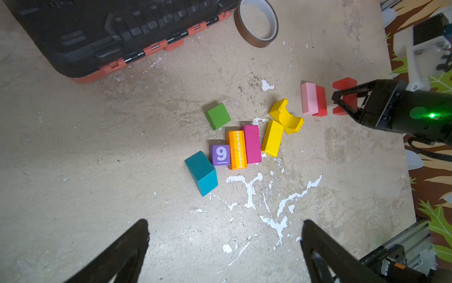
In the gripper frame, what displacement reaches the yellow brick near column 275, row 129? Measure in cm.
right: 9.5 cm, then down: 2.7 cm, then forward: 20.6 cm
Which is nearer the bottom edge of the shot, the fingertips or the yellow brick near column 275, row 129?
the fingertips
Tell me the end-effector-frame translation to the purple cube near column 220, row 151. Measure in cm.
left: 0.5 cm, then down: 3.6 cm, then forward: 14.7 cm
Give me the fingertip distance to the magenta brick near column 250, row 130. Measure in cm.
19.1 cm
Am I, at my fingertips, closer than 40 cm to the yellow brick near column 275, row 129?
yes
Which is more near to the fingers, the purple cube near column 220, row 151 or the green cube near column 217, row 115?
the purple cube
